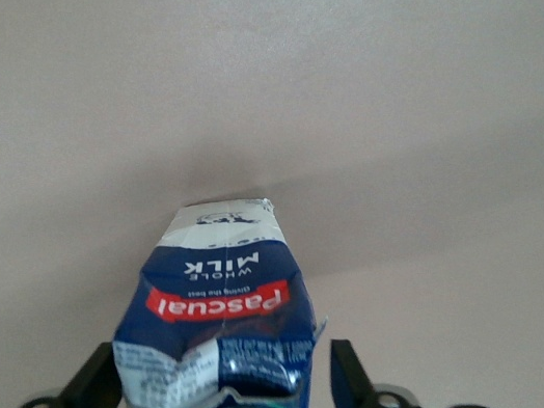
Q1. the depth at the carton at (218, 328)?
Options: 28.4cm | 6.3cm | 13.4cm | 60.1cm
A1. 13.4cm

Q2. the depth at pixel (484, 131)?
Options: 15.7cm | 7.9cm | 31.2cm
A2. 31.2cm

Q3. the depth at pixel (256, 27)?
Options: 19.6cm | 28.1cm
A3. 28.1cm

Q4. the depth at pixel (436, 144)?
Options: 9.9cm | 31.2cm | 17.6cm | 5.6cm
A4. 31.2cm

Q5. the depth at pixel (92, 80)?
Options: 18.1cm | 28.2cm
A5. 28.2cm

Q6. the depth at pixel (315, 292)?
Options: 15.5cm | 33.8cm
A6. 33.8cm

